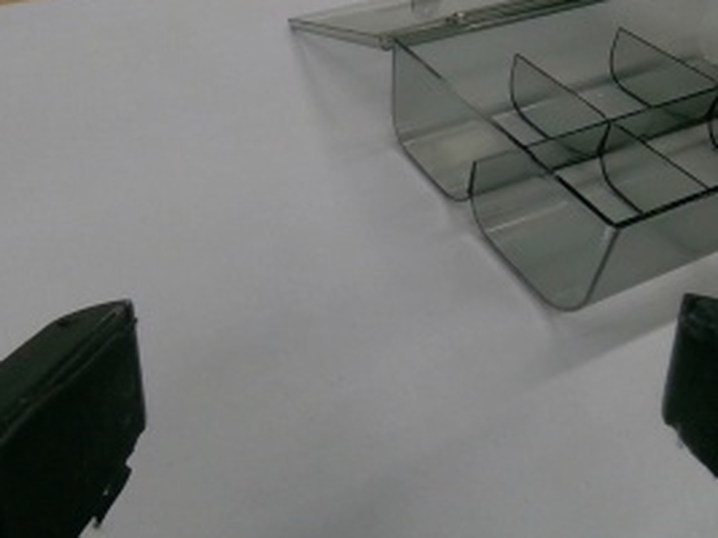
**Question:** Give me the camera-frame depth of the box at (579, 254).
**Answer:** 174 millimeters

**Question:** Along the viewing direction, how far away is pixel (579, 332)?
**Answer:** 187 millimeters

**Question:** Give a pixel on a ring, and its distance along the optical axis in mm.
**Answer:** no ring visible

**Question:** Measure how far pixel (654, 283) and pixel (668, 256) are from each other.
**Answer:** 17 millimeters

